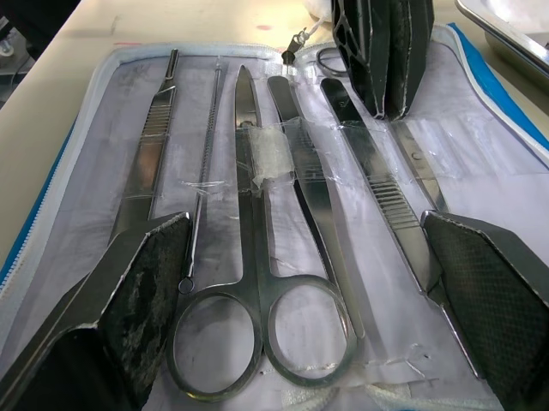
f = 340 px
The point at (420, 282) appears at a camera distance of 9 centimeters.
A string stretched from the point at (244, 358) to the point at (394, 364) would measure 4 centimeters.
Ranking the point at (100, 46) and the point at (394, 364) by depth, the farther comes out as the point at (100, 46).
